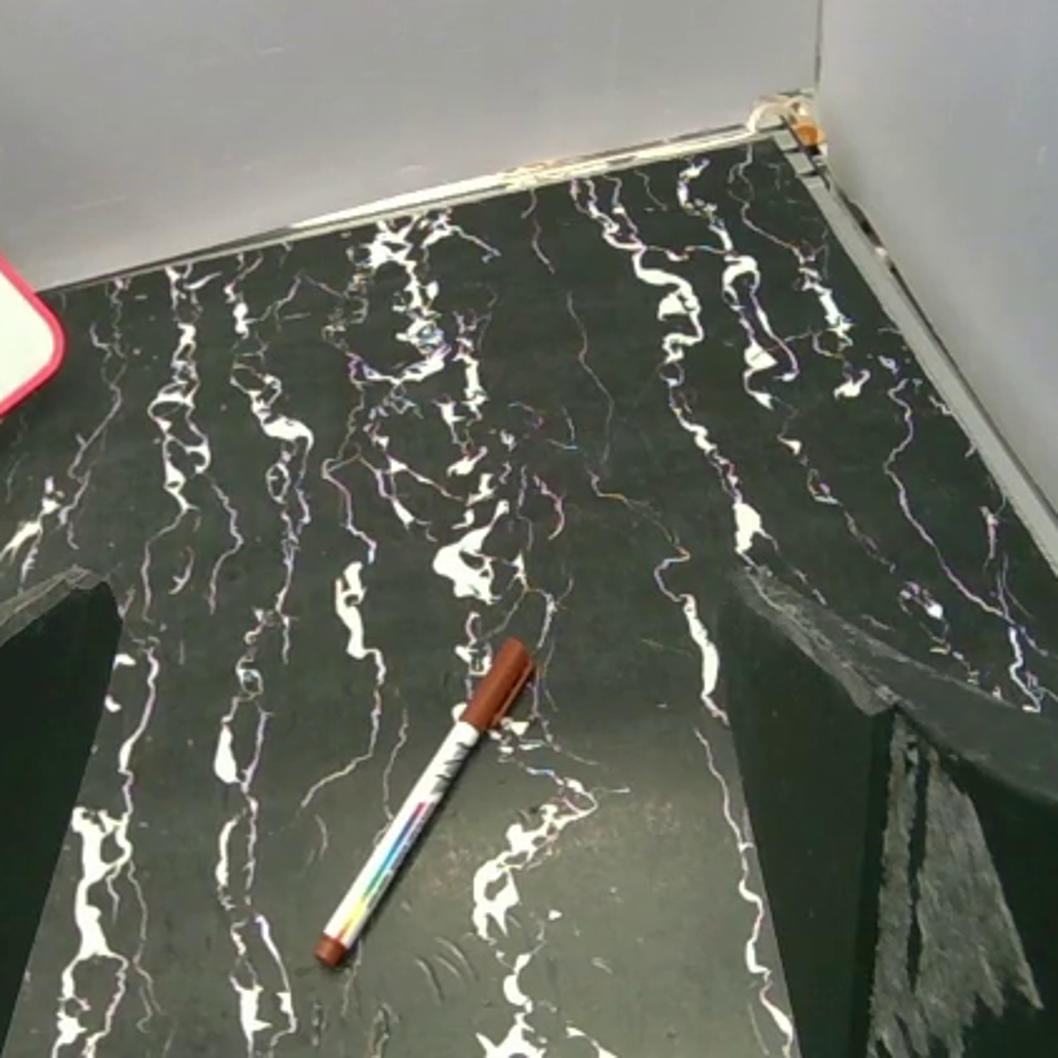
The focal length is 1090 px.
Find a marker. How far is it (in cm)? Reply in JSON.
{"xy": [424, 803], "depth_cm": 40.6}
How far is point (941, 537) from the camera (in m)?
0.46
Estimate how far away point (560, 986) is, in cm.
36.1
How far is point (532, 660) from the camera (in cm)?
45.0
